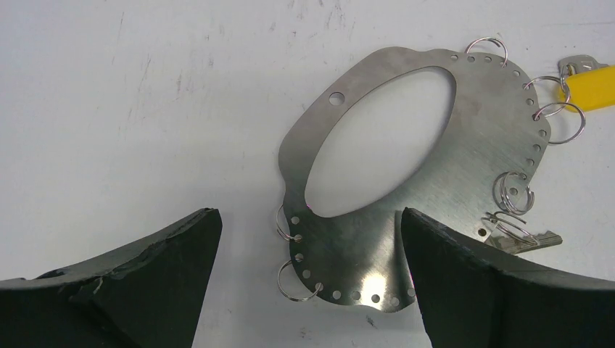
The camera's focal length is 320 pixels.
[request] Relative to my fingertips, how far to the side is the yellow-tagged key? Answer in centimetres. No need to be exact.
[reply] 16 cm right
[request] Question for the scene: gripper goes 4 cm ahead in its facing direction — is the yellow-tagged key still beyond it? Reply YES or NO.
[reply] YES
